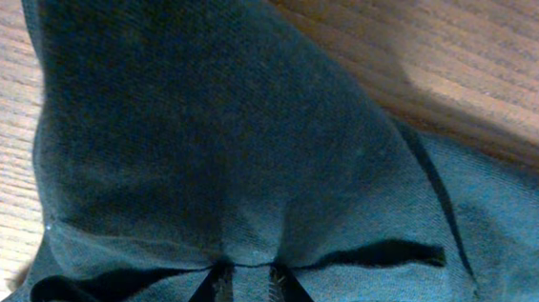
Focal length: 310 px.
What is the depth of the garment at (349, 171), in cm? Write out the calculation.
Physical size: about 13.7 cm
Edge pixels: (36, 170), (523, 172)
Size in pixels = sqrt((523 - 36)^2 + (172 - 170)^2) = 487 px
Distance from the camera = focal length * physical size / size in pixels = 310 * 13.7 / 487 = 8.7 cm
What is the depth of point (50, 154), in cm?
7.6
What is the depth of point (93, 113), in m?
0.074
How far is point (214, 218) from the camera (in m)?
0.088
